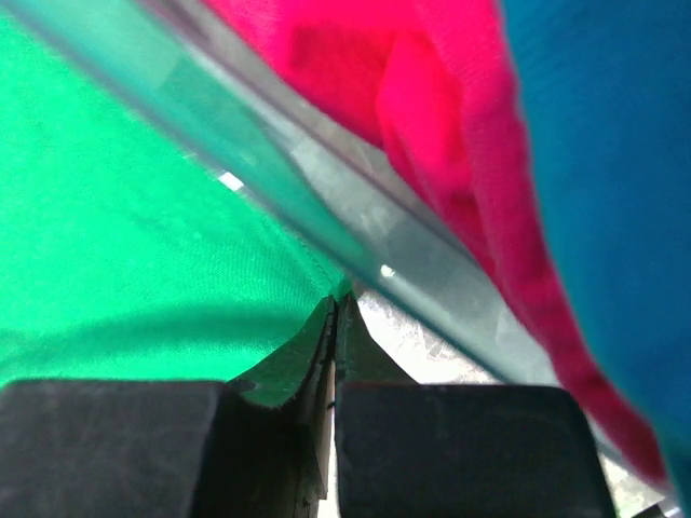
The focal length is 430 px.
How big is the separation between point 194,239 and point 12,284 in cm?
8.4

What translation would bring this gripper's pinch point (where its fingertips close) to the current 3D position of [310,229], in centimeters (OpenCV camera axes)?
(-1.0, -2.8, 0.2)

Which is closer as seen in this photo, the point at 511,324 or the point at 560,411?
the point at 560,411

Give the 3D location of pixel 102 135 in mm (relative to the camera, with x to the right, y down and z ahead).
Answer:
(-88, -42, 147)

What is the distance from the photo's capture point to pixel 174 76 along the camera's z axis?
138 millimetres

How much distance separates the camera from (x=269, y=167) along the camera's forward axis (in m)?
0.14

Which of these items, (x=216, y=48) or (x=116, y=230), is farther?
(x=116, y=230)

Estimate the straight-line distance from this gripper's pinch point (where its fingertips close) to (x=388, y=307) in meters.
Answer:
0.02

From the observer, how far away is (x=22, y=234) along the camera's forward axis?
16.4 centimetres

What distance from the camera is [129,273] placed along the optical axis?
16.5 cm

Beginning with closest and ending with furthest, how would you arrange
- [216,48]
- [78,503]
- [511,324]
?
[78,503] < [216,48] < [511,324]

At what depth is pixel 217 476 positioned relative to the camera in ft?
0.11

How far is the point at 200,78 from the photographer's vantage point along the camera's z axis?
0.450 ft

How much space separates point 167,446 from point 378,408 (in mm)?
16

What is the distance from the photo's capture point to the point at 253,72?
0.14 meters

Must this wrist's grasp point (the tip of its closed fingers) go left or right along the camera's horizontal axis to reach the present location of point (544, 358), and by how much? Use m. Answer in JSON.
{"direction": "right", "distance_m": 0.078}

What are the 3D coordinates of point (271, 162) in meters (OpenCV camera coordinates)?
(-0.028, -0.032, 0.145)

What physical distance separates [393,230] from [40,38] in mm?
133

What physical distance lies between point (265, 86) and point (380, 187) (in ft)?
0.16

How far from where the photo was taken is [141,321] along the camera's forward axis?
0.563ft

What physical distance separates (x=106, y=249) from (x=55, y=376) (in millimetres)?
68

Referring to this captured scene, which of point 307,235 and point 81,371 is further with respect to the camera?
point 81,371

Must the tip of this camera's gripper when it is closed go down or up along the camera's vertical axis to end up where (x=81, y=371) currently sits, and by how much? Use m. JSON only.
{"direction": "down", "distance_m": 0.031}

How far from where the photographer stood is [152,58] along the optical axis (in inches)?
5.38

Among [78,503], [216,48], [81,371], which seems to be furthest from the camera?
[81,371]

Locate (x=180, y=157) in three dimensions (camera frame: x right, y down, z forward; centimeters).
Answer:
(-6.0, -3.5, 14.7)

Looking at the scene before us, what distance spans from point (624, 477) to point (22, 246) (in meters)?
0.26
